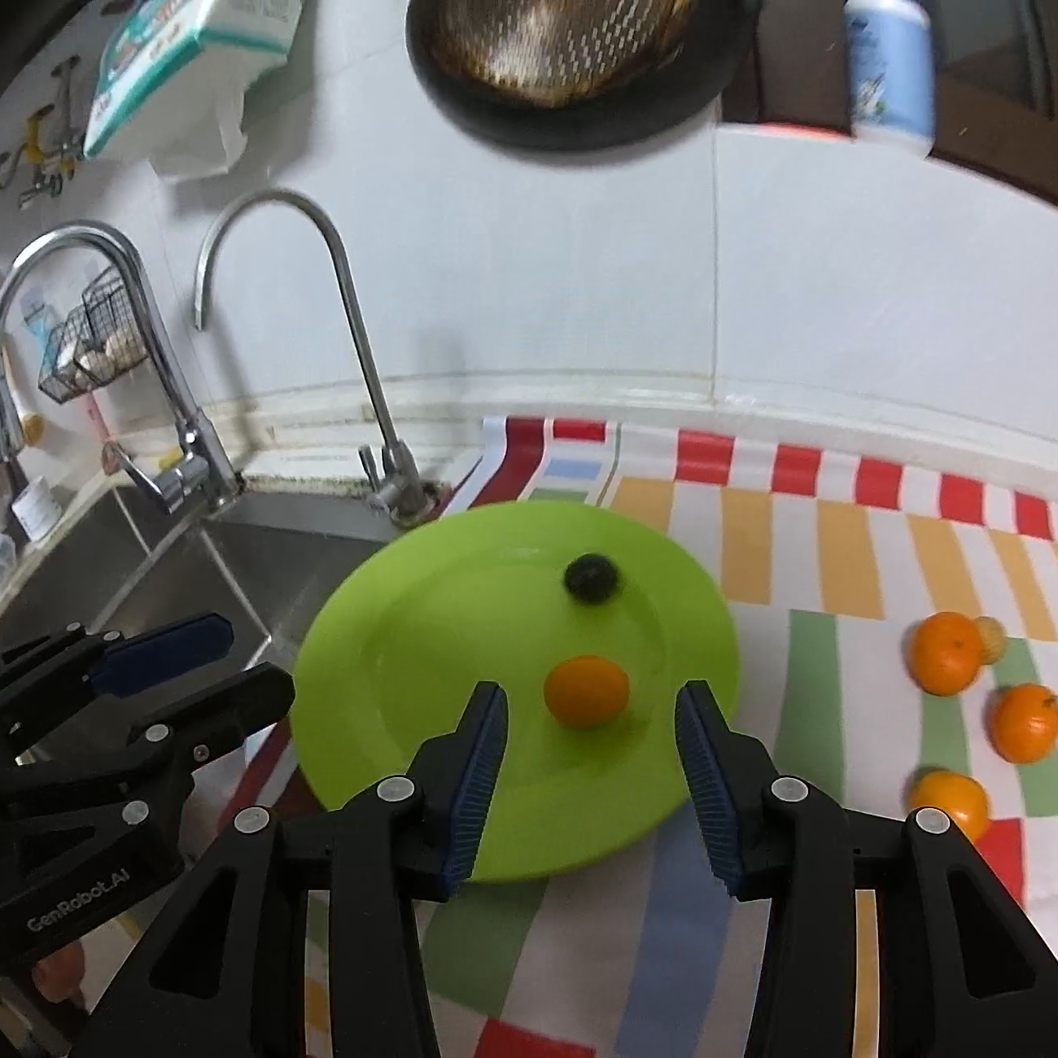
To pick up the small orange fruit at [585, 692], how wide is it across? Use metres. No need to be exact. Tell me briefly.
Best guess: 0.04 m.
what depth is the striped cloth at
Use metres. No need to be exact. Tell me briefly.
0.14 m, roughly.
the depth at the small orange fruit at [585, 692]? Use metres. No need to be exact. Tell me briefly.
Looks like 0.20 m.
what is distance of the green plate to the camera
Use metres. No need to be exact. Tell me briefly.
I'd say 0.27 m.
